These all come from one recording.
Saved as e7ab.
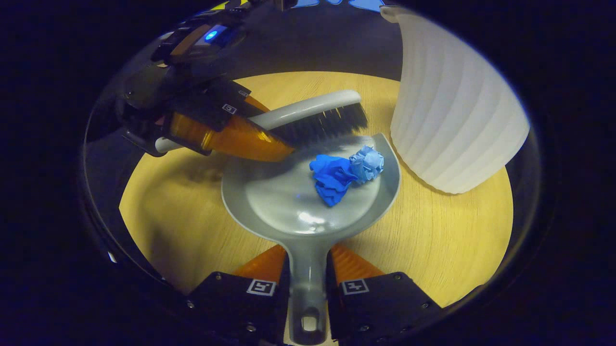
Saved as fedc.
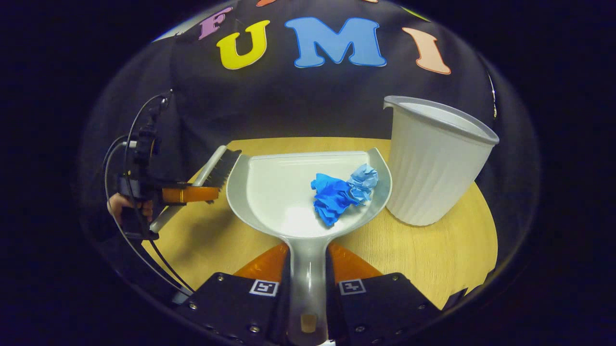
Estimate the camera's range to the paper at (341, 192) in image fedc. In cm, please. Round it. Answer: The depth is 17 cm.
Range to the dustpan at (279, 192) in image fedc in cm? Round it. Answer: Approximately 19 cm.
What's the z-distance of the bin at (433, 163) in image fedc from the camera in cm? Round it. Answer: I'd say 15 cm.
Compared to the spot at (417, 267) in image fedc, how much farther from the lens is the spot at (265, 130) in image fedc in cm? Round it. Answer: Looks like 43 cm.
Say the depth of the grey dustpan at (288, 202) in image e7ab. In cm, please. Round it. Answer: 18 cm.
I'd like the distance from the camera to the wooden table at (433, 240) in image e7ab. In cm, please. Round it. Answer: Around 16 cm.
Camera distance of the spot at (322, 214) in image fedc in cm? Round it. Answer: Maybe 16 cm.
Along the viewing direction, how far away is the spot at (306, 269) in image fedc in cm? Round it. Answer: Roughly 12 cm from the viewpoint.
